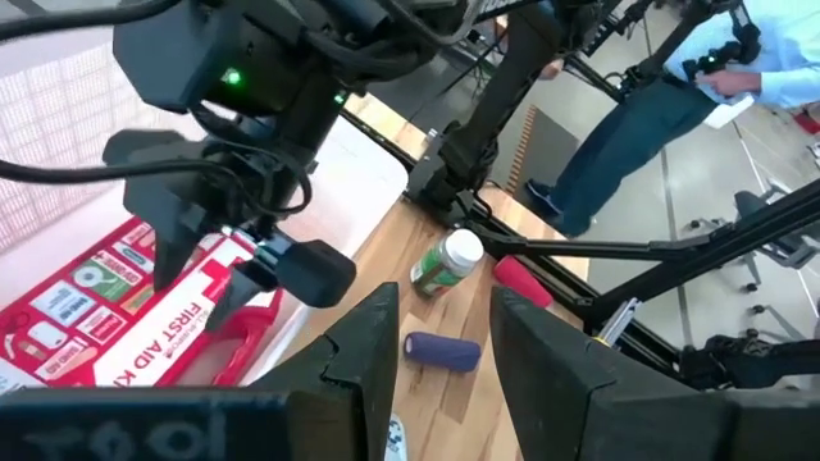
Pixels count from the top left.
Which side would I find the red first-aid case at 95,332 on relative to my fingers, left or right? Return JSON. Answer: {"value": "left"}
Would a 28 cm advance of the TCP along its approach vector fall short of the red first-aid case at 95,332? Return JSON. Answer: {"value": false}
Where is the red first-aid case at 95,332 vertically relative to where my hand is pointing, in the wrist camera image in centimeters? Roughly is fine. Return JSON. Positive means down. Answer: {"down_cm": 14}
